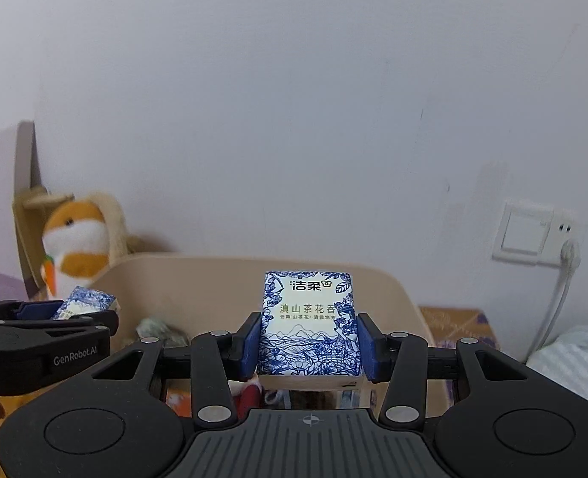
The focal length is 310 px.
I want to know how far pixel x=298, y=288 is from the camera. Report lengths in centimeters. About 14.3 centimeters
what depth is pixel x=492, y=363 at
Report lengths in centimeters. About 7.4 centimeters
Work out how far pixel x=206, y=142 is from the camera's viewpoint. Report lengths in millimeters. About 400 millimeters
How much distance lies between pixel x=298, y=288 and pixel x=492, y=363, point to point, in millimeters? About 89 millimeters
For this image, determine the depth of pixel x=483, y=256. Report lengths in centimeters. About 39.9 centimeters
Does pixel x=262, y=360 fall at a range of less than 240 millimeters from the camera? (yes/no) Yes
